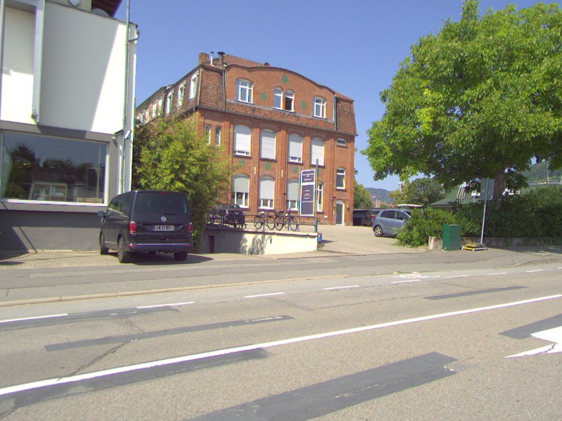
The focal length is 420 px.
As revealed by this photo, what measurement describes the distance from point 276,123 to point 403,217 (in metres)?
21.0

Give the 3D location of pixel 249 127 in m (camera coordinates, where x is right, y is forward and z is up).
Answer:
(-2.71, 36.48, 6.88)

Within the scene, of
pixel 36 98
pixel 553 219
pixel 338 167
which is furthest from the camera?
pixel 338 167

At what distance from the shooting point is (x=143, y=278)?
31.9 ft

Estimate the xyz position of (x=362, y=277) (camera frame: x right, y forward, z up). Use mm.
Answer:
(2171, 11386, -1725)

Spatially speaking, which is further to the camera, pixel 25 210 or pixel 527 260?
pixel 527 260

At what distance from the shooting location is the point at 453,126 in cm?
1830

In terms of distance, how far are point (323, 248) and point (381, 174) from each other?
10680mm

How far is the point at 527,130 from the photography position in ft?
52.1

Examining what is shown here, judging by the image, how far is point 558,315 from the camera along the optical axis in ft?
22.2

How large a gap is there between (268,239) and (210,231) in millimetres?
5589

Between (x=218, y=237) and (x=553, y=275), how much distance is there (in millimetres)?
16043

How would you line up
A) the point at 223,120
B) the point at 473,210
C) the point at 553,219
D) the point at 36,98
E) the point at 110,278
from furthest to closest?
the point at 223,120 > the point at 553,219 > the point at 473,210 > the point at 36,98 > the point at 110,278

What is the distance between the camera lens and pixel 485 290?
362 inches

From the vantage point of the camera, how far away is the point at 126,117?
1577 centimetres

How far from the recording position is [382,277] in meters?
11.5

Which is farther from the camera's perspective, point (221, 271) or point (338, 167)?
point (338, 167)

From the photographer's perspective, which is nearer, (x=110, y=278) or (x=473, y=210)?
(x=110, y=278)

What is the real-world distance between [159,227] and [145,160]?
577 cm

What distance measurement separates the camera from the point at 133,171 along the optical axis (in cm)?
1718

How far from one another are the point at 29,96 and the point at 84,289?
27.4ft

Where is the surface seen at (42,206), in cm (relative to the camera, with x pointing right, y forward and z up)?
(-813, 1420, 14)

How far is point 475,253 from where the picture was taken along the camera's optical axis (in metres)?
17.7
